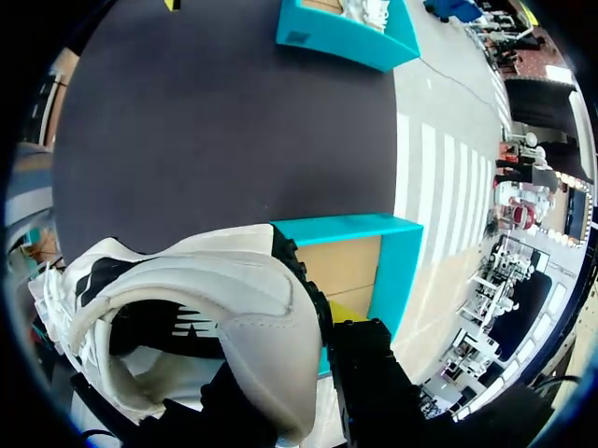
lens-to-shoebox near <392, 271> distance: 479 mm
z offset point <421, 313> from point <172, 164>: 2057 mm
closer: point <415, 343> or point <424, 175>: Point <424, 175>
distance camera to point <257, 184>: 367 mm
viewer distance to point <182, 88>: 248 mm
